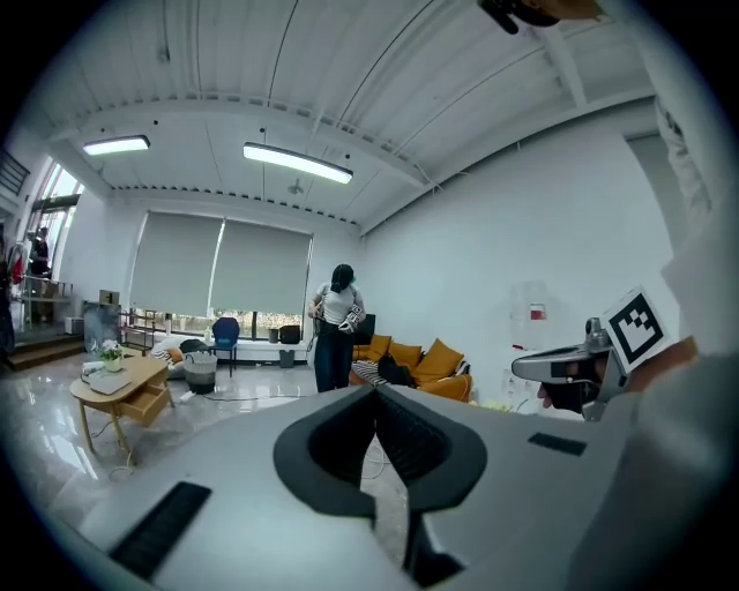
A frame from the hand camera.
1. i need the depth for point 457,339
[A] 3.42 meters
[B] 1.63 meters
B
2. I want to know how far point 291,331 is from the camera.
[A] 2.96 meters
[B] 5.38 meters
A
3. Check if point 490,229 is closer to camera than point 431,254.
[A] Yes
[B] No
A
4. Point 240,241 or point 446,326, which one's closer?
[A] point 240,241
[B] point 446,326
B
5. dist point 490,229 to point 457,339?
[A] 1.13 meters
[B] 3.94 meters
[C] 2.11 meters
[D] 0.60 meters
A
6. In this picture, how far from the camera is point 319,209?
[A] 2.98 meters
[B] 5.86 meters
A
